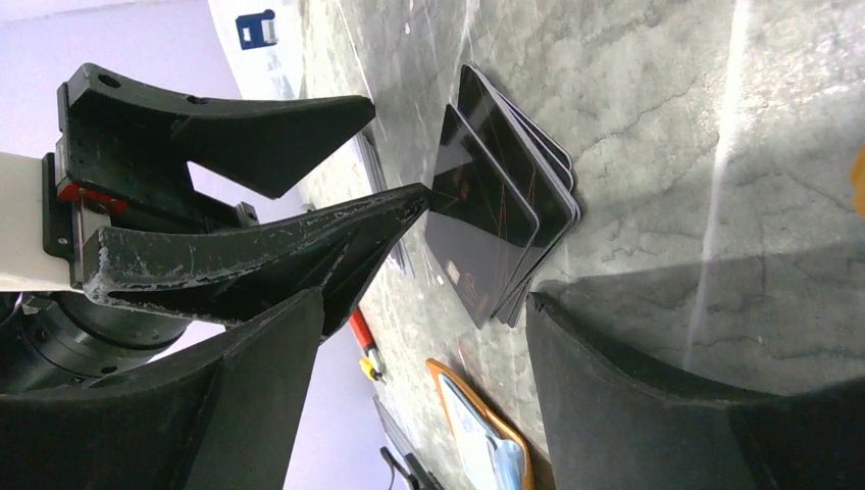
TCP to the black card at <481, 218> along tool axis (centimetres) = 2.7
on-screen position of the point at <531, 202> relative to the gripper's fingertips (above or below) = above
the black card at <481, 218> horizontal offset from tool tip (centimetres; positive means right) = +2.0
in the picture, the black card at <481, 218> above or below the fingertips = above
